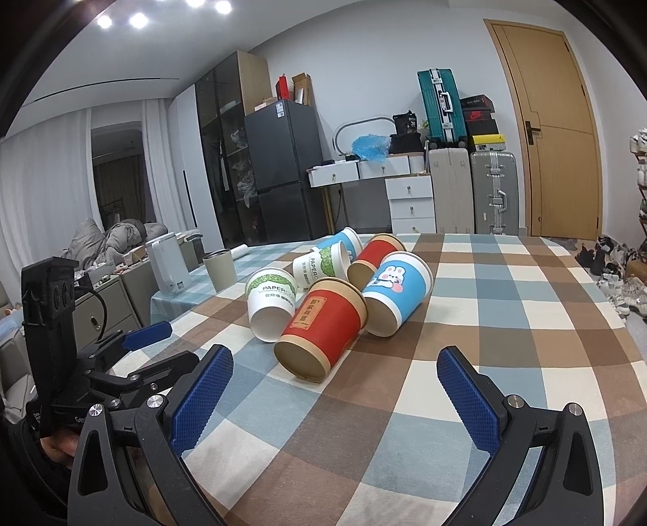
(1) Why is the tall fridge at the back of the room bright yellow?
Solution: It isn't yellow; it's dark grey or black.
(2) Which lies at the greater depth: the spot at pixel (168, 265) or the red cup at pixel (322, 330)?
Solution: the spot at pixel (168, 265)
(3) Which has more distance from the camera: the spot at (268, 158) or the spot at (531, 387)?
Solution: the spot at (268, 158)
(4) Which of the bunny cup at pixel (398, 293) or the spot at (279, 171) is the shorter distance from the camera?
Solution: the bunny cup at pixel (398, 293)
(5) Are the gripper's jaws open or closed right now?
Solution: Open
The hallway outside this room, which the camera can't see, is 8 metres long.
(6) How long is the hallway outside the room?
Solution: 8 metres
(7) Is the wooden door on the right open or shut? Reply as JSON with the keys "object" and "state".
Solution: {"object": "wooden door", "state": "shut"}
